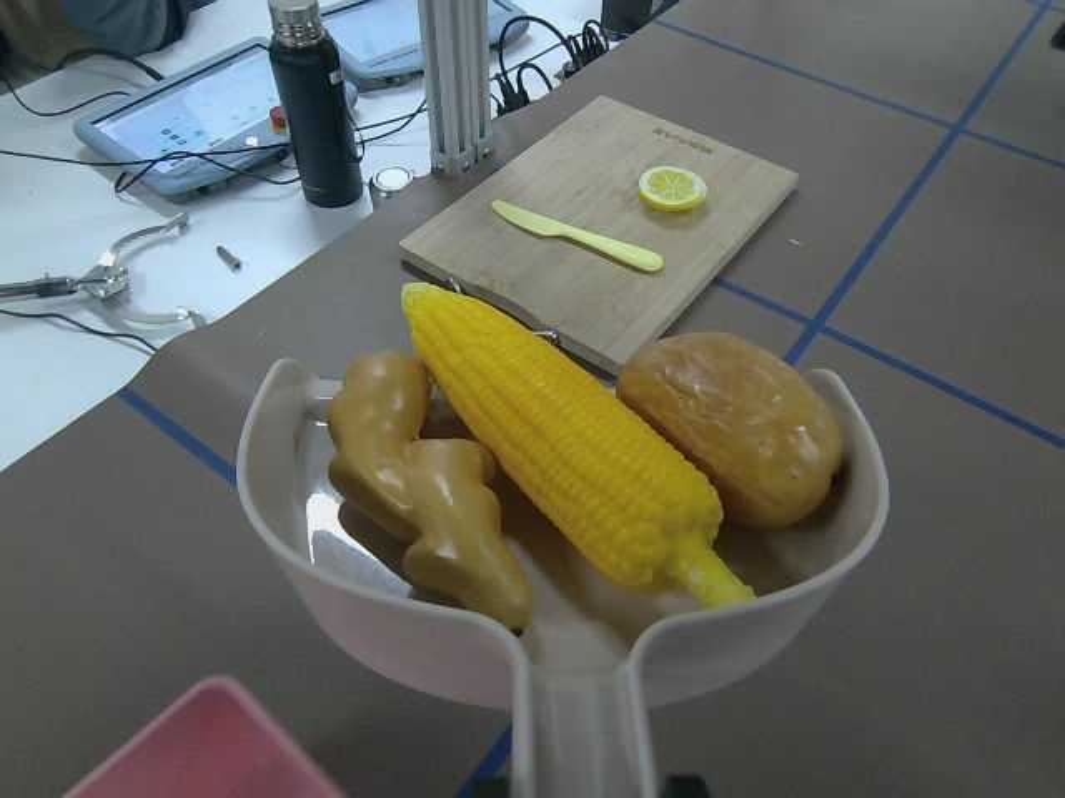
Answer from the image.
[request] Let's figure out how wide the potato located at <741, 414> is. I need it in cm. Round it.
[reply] About 4 centimeters.
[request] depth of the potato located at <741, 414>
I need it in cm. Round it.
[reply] About 24 centimeters.
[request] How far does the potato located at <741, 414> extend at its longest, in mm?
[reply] About 73 millimeters.
